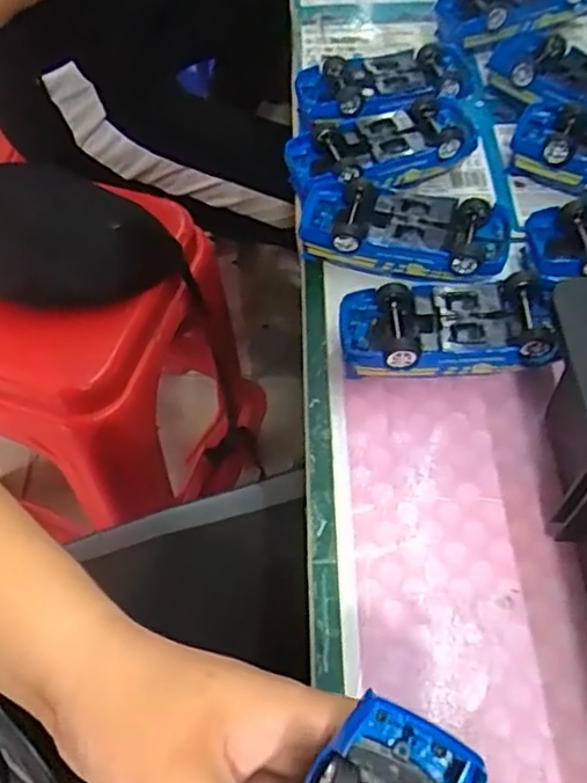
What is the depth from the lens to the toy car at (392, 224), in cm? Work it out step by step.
Edges: (298, 217), (509, 247)
True span parallel to the image plane ≈ 13.8 cm
Span in the image = √((509 - 298)² + (247 - 217)²) = 213 px
Focal length ≈ 700 px
Depth = focal length · true span / span in the image = 700 · 13.8 / 213 = 45.4 cm
